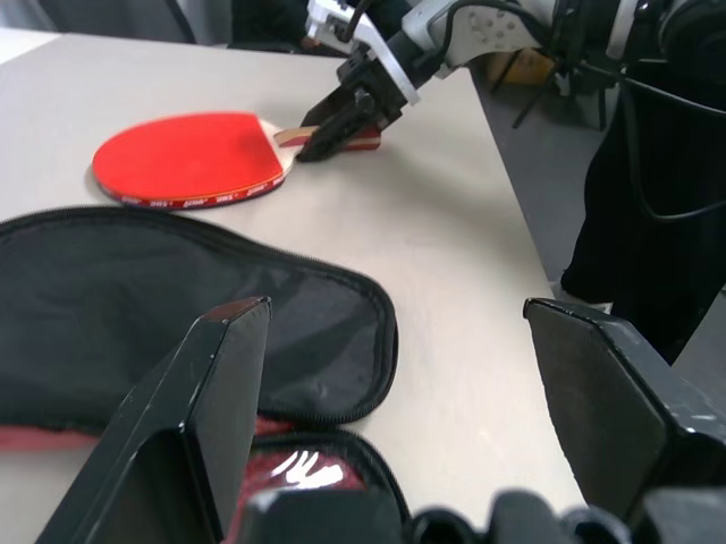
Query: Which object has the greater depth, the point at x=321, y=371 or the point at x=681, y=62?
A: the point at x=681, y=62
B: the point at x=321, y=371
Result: A
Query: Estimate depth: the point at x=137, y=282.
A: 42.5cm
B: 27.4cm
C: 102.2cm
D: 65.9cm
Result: B
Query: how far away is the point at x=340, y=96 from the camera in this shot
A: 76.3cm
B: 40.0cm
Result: B
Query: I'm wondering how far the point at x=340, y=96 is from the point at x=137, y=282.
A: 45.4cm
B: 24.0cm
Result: B
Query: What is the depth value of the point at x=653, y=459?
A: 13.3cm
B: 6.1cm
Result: B
